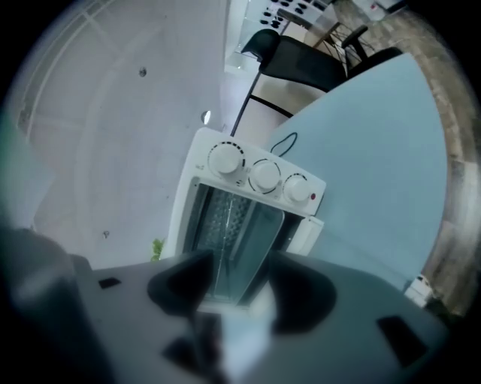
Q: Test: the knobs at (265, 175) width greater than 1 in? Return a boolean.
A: true
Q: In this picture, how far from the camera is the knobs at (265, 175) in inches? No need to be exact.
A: roughly 6 in
